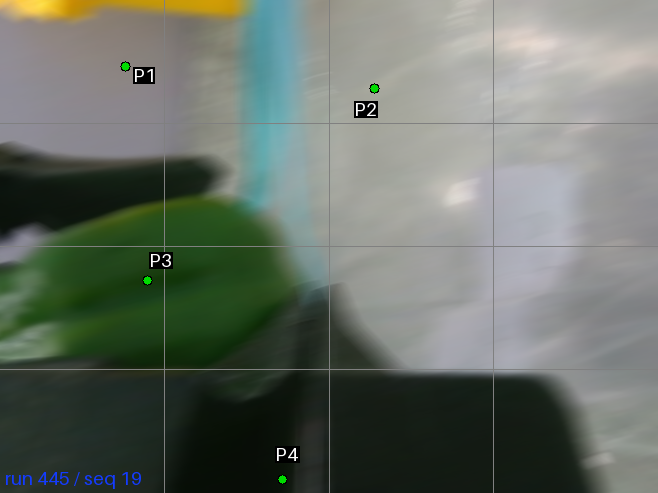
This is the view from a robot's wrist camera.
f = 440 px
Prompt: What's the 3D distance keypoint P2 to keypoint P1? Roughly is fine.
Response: Looks like 0.43 meters.

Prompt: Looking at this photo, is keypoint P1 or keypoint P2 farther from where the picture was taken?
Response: The farther one is keypoint P1.

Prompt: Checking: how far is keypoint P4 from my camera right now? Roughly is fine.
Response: Depth: 0.07 meters.

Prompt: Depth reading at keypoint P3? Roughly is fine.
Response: Close to 0.12 meters.

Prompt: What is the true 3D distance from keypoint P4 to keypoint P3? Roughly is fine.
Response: It's about 0.07 meters.

